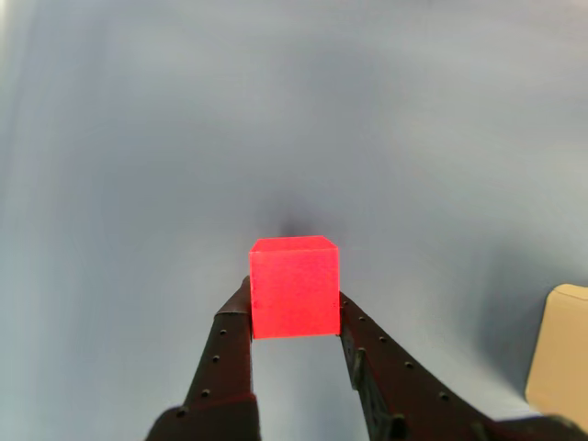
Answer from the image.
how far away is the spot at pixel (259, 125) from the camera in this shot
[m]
0.166 m or so.
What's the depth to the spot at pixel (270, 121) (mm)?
166 mm or so.
